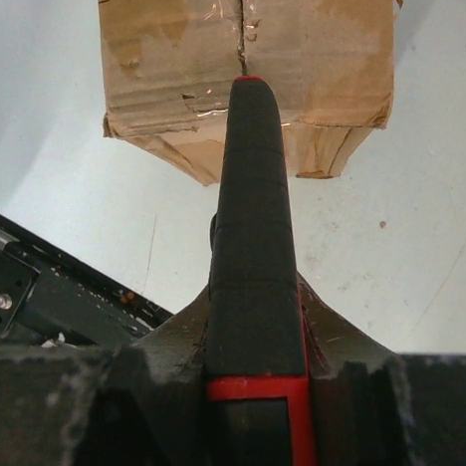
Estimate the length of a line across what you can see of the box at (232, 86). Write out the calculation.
Actual span ≈ 12.6 cm
Edges: (105, 86), (392, 86)
Span in pixels = 392 − 105 = 287 px
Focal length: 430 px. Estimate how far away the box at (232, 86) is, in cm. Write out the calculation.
Depth = focal length × actual span / span in pixels = 430 × 12.6 / 287 = 18.9 cm
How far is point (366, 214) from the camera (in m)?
0.392
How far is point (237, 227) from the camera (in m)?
0.104
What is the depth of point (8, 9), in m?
0.405
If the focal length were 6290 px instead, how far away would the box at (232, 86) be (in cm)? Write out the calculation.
Depth = focal length × actual span / span in pixels = 6290 × 12.6 / 287 = 276.1 cm
